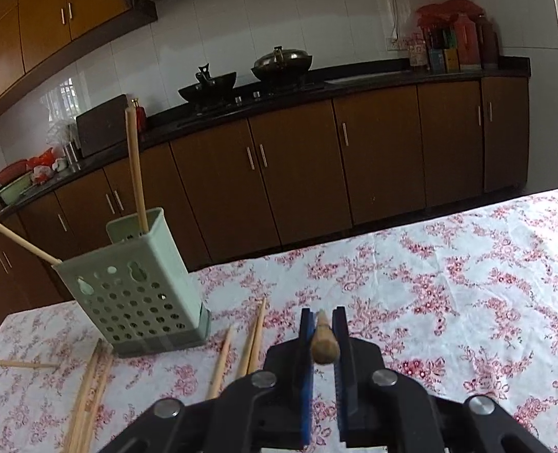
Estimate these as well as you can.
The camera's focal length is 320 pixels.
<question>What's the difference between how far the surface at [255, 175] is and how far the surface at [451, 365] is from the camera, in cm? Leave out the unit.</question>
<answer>119</answer>
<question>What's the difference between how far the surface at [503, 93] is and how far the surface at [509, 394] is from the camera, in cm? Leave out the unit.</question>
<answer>105</answer>
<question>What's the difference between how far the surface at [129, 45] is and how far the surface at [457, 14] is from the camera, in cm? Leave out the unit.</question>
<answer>28</answer>
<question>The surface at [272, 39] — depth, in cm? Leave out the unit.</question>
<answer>161</answer>
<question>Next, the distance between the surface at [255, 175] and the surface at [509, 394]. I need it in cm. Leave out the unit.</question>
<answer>132</answer>
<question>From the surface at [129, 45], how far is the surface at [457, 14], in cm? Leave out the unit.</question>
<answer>194</answer>
